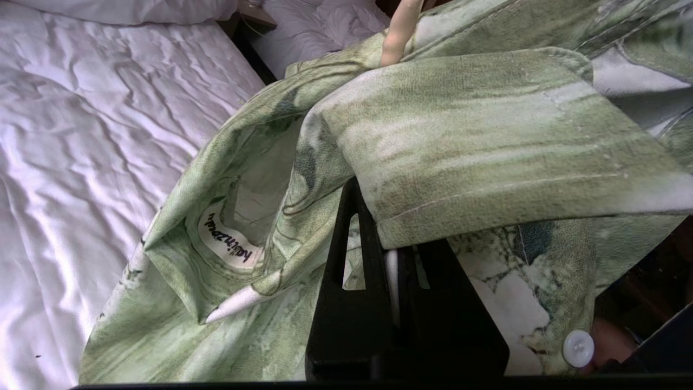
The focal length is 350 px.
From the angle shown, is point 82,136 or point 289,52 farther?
point 289,52

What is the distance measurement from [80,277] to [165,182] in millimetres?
191

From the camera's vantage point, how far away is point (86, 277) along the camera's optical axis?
0.378 m

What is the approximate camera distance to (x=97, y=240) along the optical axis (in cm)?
41.3

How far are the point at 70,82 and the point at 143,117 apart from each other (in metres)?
0.118

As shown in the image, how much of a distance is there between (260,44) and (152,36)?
35.45 inches

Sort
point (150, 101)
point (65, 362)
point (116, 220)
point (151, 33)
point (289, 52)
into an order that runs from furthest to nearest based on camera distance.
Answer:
point (289, 52)
point (151, 33)
point (150, 101)
point (116, 220)
point (65, 362)

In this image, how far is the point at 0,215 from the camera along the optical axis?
0.378 metres

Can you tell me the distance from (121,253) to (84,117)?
0.260 meters

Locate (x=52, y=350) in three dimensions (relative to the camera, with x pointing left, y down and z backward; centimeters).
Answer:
(27.0, 13.6, -31.9)

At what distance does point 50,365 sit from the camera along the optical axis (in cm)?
31.2

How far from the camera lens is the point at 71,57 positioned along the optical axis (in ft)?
2.021

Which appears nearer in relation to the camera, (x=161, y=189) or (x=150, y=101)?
(x=161, y=189)

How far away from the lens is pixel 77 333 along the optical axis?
337mm

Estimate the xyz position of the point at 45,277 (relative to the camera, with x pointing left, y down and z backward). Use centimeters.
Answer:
(31.0, 7.8, -35.8)

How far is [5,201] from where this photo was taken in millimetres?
389

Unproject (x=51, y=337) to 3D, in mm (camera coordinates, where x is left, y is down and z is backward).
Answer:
(276, 127, -325)

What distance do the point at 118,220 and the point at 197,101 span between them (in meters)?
0.369

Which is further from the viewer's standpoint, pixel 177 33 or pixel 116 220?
pixel 177 33

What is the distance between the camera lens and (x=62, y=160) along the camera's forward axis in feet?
1.516

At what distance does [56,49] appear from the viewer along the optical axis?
61.0 centimetres

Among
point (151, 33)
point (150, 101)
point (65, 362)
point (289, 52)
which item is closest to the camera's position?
point (65, 362)
